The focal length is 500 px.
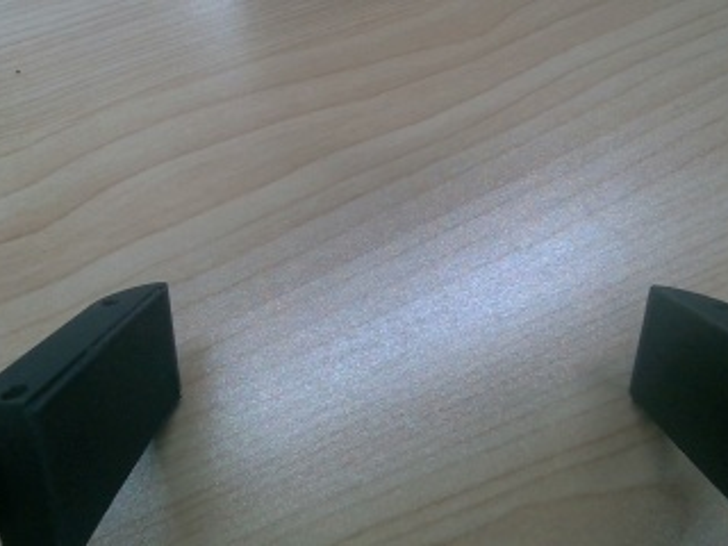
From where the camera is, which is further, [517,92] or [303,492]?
[517,92]

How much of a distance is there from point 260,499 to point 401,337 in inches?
1.63

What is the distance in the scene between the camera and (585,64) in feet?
0.47

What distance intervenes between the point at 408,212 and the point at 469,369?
0.04 meters

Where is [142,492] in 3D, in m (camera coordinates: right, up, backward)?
(-0.041, -0.041, -0.091)

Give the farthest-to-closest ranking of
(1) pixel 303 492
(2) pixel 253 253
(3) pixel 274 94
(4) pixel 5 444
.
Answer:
1. (3) pixel 274 94
2. (2) pixel 253 253
3. (1) pixel 303 492
4. (4) pixel 5 444

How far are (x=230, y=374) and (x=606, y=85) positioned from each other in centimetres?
12.6

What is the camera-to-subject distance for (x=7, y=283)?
0.11 metres

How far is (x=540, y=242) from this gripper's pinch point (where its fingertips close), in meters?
0.04

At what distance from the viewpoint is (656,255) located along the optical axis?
11.3cm

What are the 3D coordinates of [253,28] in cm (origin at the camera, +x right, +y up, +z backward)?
(-3.3, 7.4, -14.8)

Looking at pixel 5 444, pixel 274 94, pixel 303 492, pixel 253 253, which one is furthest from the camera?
pixel 274 94

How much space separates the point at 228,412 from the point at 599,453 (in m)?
0.07

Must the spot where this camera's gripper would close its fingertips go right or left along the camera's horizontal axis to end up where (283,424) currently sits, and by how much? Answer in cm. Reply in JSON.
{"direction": "left", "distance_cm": 2.5}

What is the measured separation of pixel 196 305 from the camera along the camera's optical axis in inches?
4.23

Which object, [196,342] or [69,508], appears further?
[196,342]

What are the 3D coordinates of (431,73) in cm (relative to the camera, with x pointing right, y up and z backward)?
(1.9, 5.6, -14.0)

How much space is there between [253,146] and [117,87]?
0.05m

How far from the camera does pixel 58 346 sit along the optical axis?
0.07m

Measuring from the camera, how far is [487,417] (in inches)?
3.84

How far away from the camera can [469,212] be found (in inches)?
4.66

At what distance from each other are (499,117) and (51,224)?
0.12 m

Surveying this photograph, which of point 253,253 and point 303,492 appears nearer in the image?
point 303,492

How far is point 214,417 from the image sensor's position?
9.7 cm

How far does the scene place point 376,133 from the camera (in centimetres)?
12.9

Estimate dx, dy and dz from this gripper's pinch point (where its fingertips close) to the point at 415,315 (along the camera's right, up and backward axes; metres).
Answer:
(0.002, -0.002, 0.007)

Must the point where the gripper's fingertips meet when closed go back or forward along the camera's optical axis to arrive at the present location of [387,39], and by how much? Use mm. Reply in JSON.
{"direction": "forward", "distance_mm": 33}
